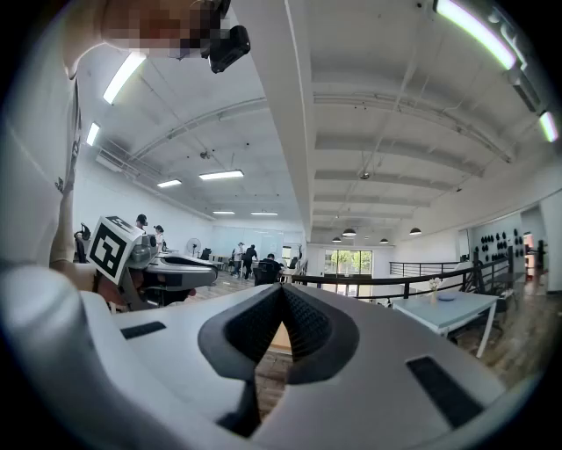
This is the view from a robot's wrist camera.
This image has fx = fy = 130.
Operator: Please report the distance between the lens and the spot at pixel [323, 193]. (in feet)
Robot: 17.5 feet
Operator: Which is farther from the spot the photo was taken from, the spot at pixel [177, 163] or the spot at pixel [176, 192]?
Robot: the spot at pixel [176, 192]
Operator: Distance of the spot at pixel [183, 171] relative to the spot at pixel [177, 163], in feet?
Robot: 1.9 feet
